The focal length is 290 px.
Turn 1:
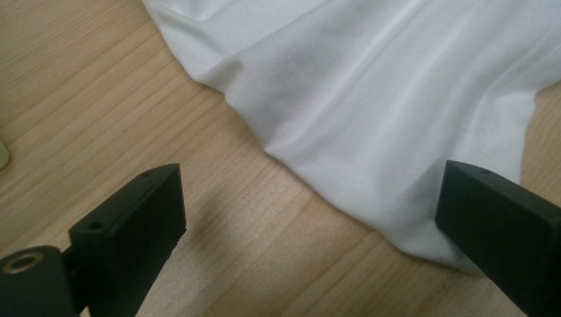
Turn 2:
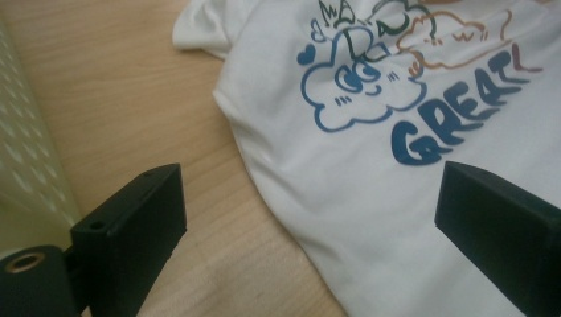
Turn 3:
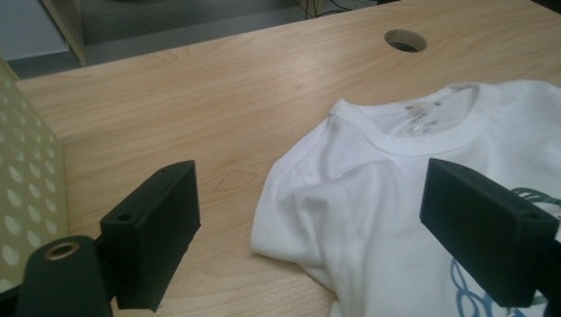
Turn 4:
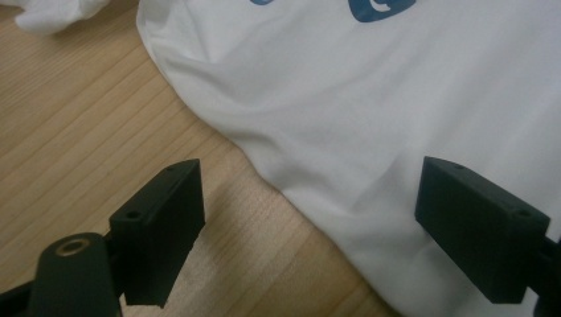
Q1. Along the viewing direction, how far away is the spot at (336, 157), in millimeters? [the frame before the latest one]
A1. 217 millimetres

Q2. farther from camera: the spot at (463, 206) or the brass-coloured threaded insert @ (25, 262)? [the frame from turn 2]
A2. the spot at (463, 206)

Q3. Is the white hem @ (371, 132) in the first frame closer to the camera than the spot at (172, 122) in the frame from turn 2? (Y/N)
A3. Y

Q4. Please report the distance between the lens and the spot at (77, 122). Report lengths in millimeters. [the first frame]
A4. 129 millimetres

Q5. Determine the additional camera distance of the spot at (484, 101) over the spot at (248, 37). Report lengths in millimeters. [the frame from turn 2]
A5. 39 millimetres

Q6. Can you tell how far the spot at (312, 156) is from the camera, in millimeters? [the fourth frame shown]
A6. 112 millimetres

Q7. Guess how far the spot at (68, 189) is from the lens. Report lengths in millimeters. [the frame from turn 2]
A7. 151 millimetres

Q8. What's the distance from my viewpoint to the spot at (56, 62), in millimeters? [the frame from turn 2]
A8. 213 millimetres

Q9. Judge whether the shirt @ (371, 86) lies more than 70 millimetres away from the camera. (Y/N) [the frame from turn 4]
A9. Y

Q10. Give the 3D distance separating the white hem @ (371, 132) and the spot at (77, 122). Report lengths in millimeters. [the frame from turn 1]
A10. 129 millimetres

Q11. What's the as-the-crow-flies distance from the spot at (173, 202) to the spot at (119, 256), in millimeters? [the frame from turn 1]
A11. 25 millimetres

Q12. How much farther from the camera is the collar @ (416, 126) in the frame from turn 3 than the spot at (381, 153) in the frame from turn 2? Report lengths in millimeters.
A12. 57 millimetres

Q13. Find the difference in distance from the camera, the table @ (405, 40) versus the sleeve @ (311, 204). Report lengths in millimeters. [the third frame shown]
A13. 181 millimetres

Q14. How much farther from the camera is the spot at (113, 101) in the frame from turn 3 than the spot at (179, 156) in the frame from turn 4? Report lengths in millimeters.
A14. 135 millimetres

